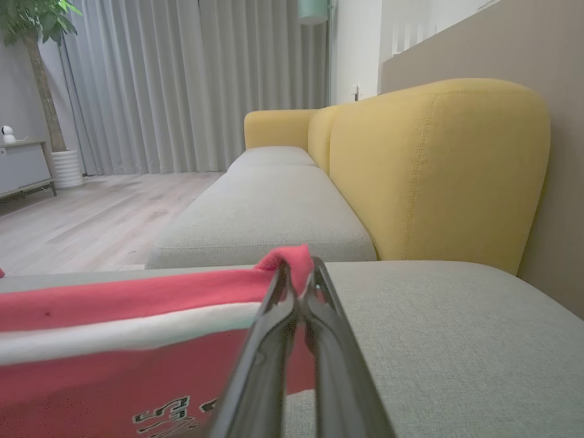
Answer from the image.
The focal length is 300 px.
- Distance of the spot at pixel (44, 37) relative to the garment @ (61, 359)? (Unit: metres) Return JSON.
- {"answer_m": 3.77}
- Which is farther from the spot the photo was taken from, the garment @ (61, 359) or the spot at pixel (233, 45)? Return JSON.
- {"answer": "spot at pixel (233, 45)"}
- The spot at pixel (140, 149) — depth? (Unit: metres) Return JSON.
- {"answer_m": 3.81}
- I need to know which of the spot at pixel (160, 106) and the spot at pixel (250, 130) is farther from the camera. Return JSON.
- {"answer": "spot at pixel (160, 106)"}
- Which of these is closer to the viewer: the spot at pixel (479, 153) or the spot at pixel (44, 37)? Return JSON.
- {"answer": "spot at pixel (479, 153)"}
- Give me the depth of the spot at pixel (134, 291). (Unit: metres) Return JSON.
- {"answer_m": 0.10}
- How far apart are the spot at pixel (160, 106) and the spot at pixel (233, 45) in real space, point to point? (Unit: metres) Return JSON.
- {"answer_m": 1.10}
